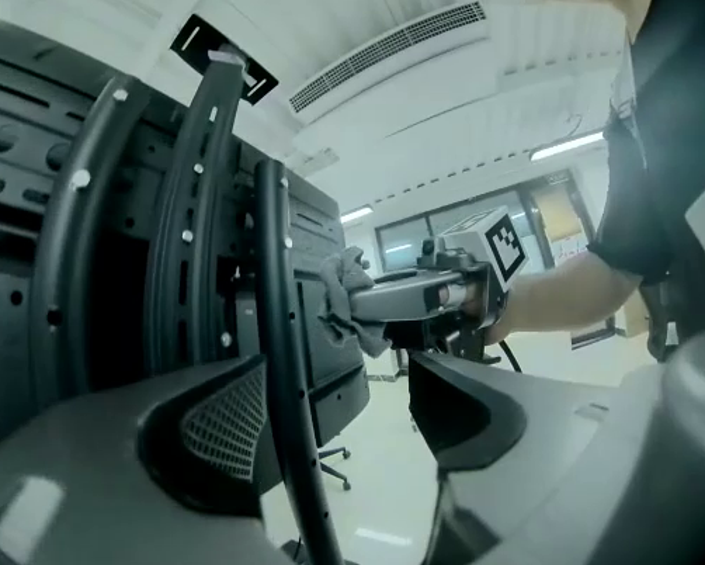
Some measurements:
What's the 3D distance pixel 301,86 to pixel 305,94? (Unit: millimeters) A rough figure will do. roughly 67 millimeters
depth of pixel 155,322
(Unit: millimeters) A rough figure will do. roughly 150 millimeters
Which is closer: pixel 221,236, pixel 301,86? pixel 221,236
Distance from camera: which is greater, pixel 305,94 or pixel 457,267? pixel 305,94
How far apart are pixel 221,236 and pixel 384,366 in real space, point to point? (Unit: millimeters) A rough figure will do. roughly 3651 millimeters
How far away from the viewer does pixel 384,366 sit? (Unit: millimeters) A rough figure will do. roughly 3502 millimeters
